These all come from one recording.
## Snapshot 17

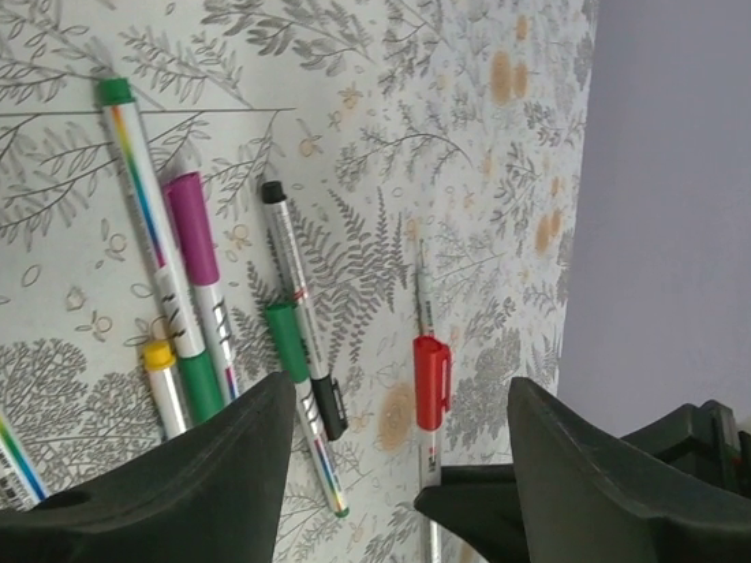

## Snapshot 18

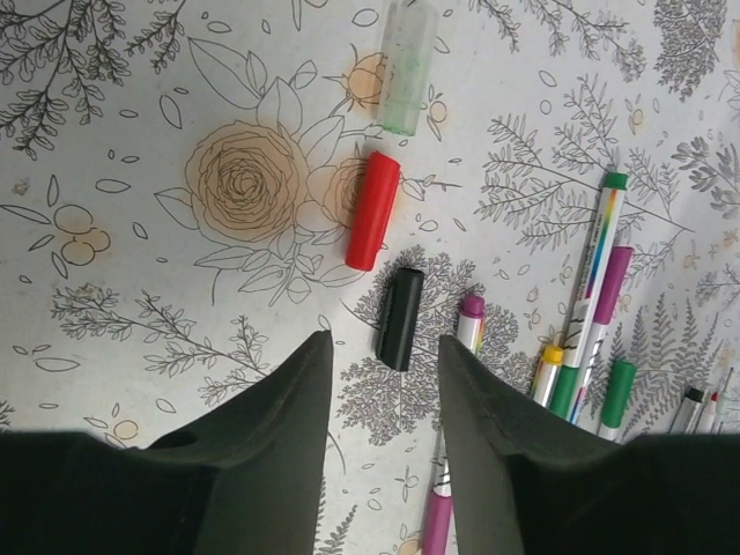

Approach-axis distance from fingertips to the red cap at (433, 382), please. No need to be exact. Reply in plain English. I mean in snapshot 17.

About 44 mm along the axis.

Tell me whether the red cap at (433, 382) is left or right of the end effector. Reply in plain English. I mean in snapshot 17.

Confirmed: right.

